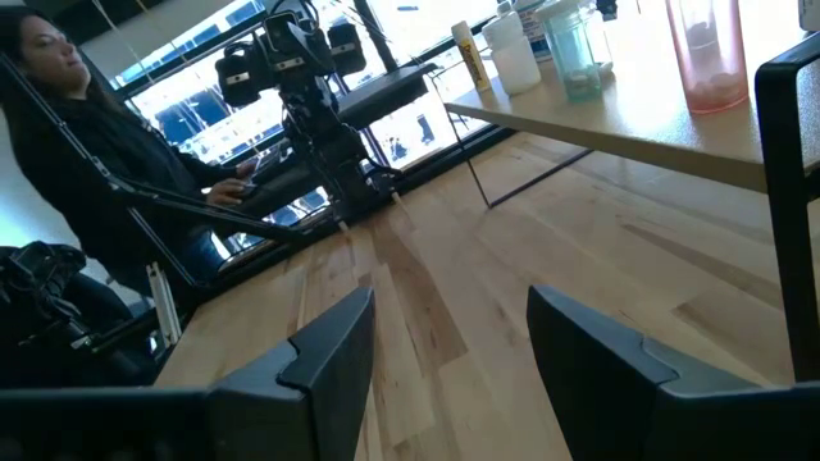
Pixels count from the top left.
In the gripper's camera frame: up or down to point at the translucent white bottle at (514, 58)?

The answer is up.

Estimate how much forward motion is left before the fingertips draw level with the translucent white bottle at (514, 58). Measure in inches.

Roughly 10.9 inches.

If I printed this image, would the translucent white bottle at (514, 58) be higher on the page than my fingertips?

Yes.

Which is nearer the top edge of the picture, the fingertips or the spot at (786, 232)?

The spot at (786, 232) is nearer the top of the picture than the fingertips.

